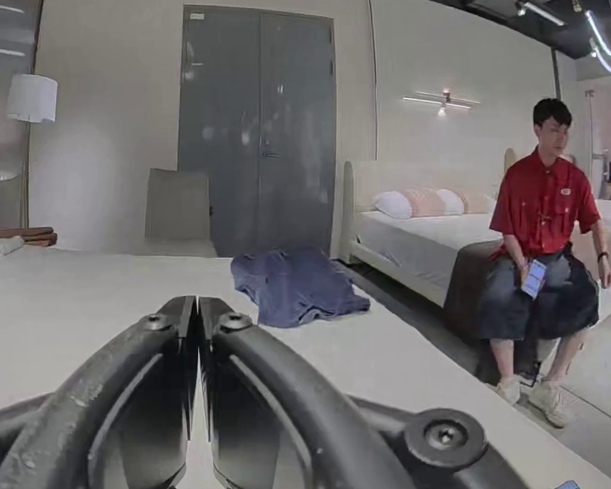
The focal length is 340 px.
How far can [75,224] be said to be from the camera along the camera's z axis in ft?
7.879

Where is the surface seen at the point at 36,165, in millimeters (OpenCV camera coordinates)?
(-2220, -573, 2160)

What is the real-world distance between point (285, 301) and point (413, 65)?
3216 mm

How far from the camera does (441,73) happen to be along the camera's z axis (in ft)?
10.887

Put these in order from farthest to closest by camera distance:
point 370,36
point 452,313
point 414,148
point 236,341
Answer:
point 414,148 → point 370,36 → point 452,313 → point 236,341

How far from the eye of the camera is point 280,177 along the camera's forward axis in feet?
9.797

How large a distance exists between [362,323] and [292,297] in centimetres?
21.1

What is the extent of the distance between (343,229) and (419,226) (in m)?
0.933

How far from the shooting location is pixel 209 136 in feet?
8.785

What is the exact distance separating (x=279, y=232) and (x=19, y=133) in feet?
8.044

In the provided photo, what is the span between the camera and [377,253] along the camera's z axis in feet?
8.852

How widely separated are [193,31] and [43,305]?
2660mm

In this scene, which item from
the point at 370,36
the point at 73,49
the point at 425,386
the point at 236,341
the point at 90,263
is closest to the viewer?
the point at 236,341

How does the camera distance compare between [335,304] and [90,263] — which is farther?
[90,263]

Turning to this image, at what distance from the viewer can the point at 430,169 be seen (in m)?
3.270

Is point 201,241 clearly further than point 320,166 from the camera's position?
No

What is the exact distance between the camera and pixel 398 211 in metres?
2.765

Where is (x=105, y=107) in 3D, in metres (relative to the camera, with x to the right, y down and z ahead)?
(-1.626, -1.104, 2.292)

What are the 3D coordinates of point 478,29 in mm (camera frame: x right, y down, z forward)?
(2371, -2395, 3428)

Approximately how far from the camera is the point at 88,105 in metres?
2.230

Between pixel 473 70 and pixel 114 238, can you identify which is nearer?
pixel 114 238

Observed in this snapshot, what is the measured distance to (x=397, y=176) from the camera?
312.3 cm

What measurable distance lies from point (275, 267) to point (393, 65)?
9.292ft
